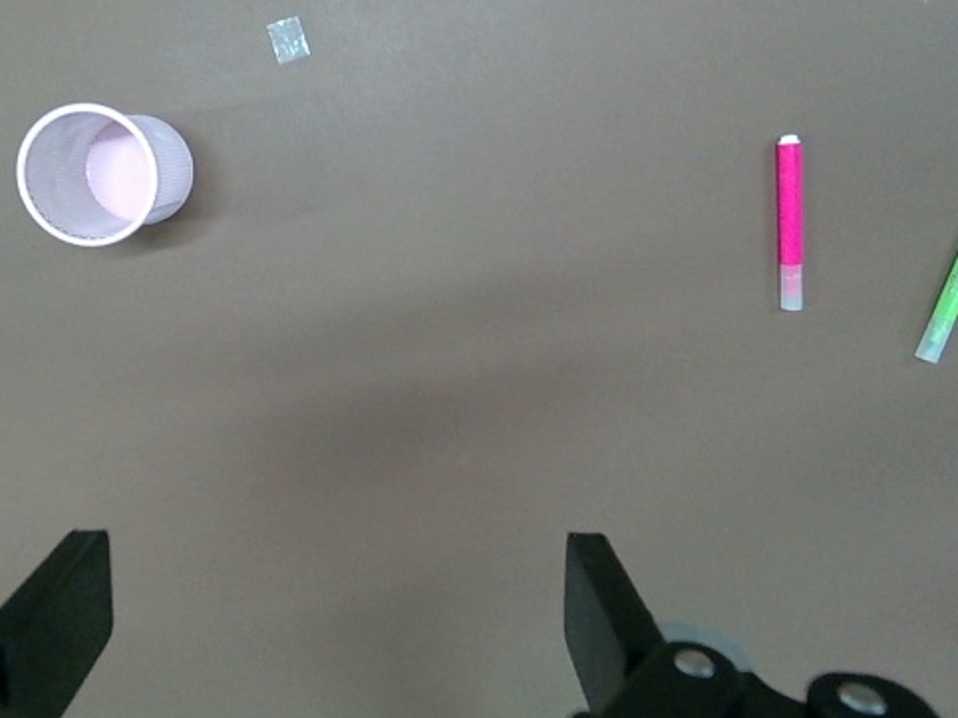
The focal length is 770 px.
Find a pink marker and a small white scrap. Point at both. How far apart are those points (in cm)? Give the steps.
Pink marker: pixel (788, 150), depth: about 56.3 cm
Small white scrap: pixel (289, 40), depth: about 56.3 cm
Difference in the image plane: about 37.5 cm
Depth difference = 56.3 - 56.3 = 0.0 cm
Distance = sqrt(difference in the image plane^2 + depth difference^2) = sqrt(37.5^2 + 0.0^2) = 37.5 cm
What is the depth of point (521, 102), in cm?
56.8
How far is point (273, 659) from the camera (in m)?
0.642
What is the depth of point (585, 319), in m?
0.593
